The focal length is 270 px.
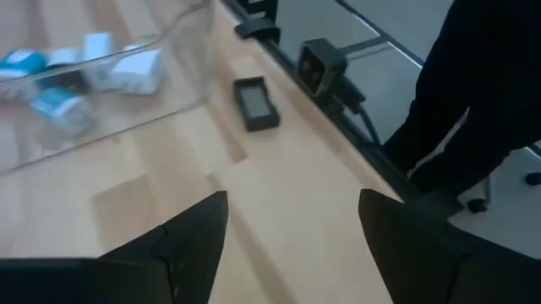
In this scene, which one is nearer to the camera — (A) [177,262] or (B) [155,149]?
(A) [177,262]

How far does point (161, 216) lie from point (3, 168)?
152mm

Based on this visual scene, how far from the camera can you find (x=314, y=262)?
0.22m

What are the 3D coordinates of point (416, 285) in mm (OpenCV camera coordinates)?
(39, 35, 73)

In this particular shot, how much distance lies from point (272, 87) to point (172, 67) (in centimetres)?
11.8

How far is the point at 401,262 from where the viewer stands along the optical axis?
79 millimetres

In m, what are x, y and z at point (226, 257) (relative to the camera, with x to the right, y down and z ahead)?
(-0.036, 0.081, 0.216)

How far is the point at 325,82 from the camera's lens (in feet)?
0.97

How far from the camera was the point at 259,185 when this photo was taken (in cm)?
25.6

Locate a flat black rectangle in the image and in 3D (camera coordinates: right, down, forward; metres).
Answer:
(256,103), at (-0.018, -0.057, 0.303)

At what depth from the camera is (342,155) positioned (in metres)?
0.28

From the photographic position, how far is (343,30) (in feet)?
6.21

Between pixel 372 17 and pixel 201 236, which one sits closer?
pixel 201 236

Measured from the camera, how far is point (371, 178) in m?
0.27

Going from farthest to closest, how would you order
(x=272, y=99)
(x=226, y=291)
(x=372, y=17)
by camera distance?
(x=372, y=17) → (x=272, y=99) → (x=226, y=291)

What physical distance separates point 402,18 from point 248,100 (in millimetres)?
2091

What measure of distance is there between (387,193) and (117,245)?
239 millimetres

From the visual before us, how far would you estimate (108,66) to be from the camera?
23.9 cm
